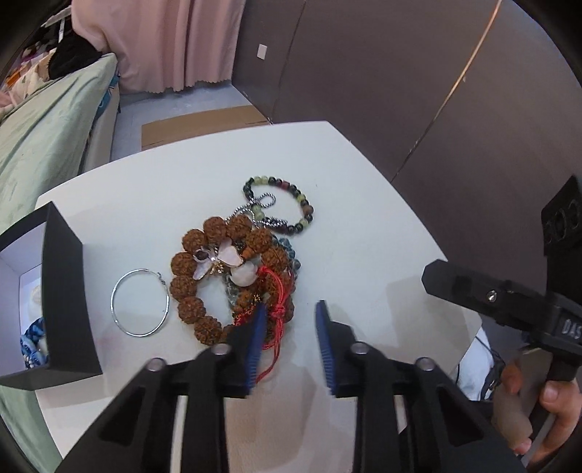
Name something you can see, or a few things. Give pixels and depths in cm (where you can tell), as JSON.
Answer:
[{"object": "white table", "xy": [364, 233], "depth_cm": 21.4}, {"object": "black box", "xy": [66, 298]}]

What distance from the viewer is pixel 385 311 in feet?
0.574

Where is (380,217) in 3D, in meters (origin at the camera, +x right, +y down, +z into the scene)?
(0.098, -0.035, 0.230)

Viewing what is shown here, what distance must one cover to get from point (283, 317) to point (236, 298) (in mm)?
38

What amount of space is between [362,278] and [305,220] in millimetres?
72

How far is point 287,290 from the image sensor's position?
141mm

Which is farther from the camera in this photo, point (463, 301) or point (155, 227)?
point (155, 227)

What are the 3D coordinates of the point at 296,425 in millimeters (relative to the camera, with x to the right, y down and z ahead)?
(3, 118, 116)

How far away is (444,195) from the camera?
0.487 metres

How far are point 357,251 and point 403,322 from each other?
78mm

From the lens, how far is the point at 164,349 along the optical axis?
0.400ft

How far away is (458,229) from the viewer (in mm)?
479

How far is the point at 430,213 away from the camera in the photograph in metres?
0.544

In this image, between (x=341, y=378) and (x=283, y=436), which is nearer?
(x=341, y=378)

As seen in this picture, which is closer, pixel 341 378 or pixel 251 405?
pixel 341 378

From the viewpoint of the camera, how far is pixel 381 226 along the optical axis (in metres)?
0.224

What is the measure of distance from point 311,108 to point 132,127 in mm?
980

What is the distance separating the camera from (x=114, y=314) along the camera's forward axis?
0.398ft
